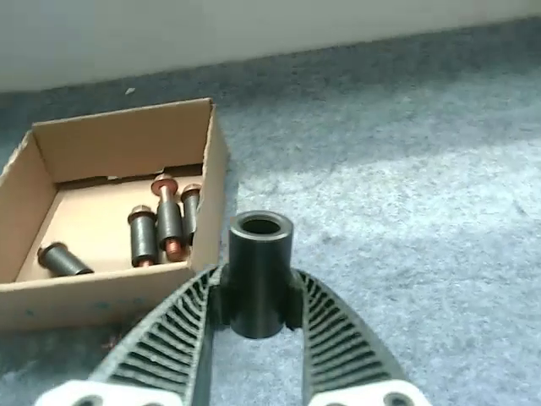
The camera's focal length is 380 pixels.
The surface at (393, 125) is how far from the camera (centimeters)? 33.0 centimetres
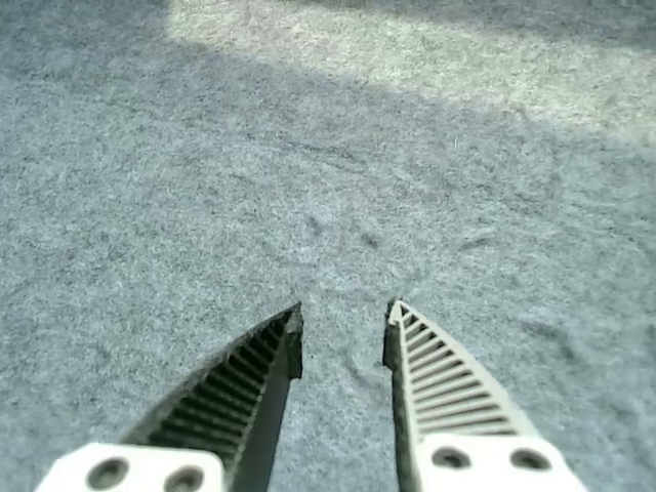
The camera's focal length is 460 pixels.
The surface at (464, 31) is how far from the camera (centimeters)? 25.0 centimetres
